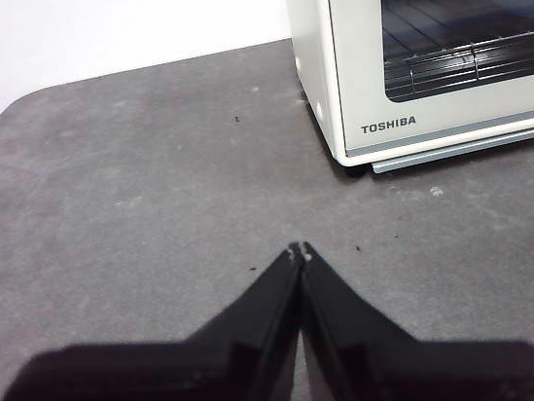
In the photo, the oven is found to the right of the gripper.
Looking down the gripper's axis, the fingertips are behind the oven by 8.4 in.
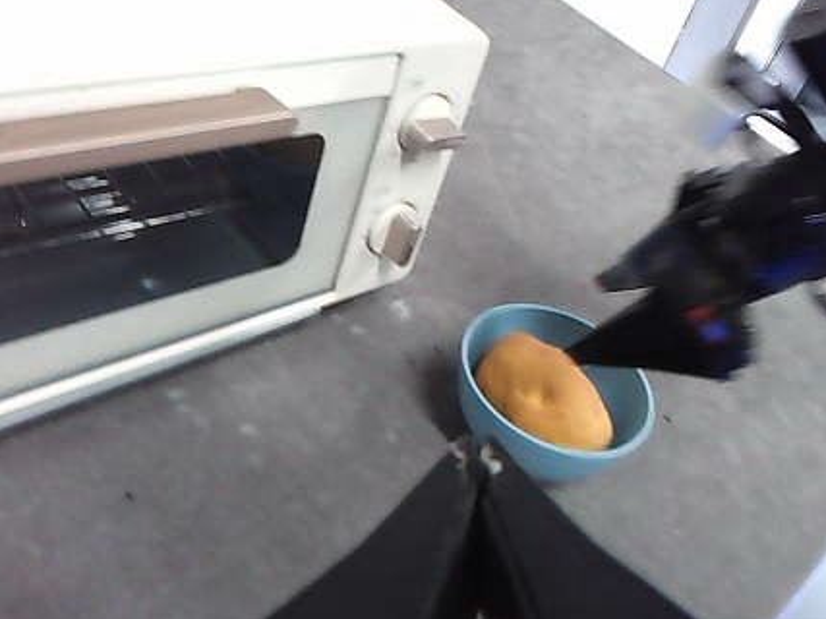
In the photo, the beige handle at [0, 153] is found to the left of the gripper.
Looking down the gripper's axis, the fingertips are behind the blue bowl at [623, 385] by 15.0 in.
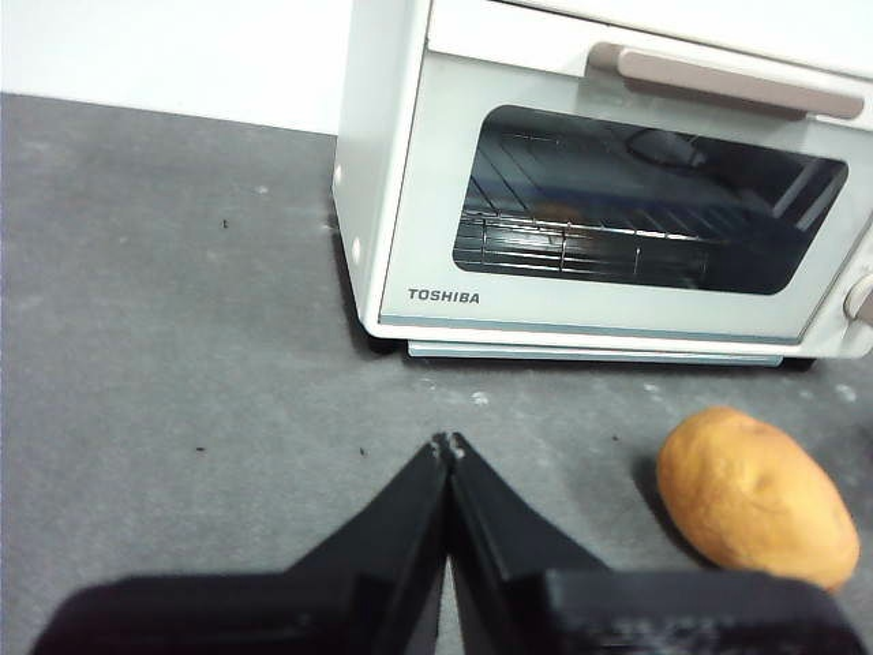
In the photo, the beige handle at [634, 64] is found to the right of the gripper.
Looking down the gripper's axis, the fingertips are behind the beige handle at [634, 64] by 6.8 in.
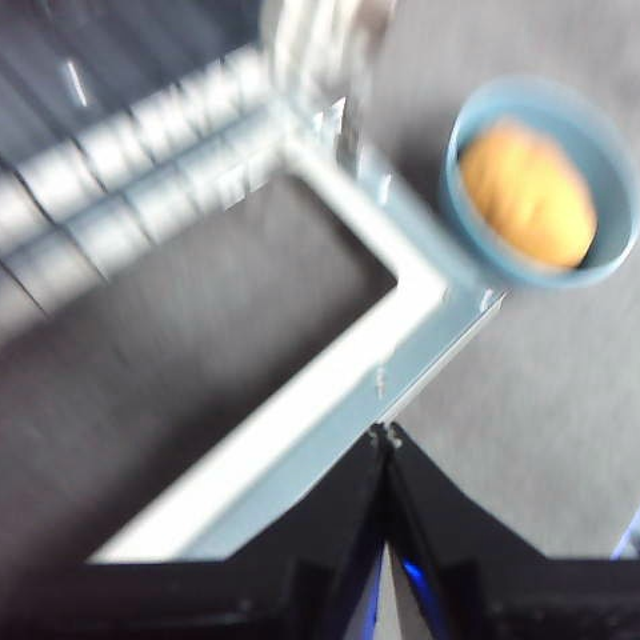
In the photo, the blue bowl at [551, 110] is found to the right of the gripper.
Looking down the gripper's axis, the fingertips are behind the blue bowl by 11.3 in.
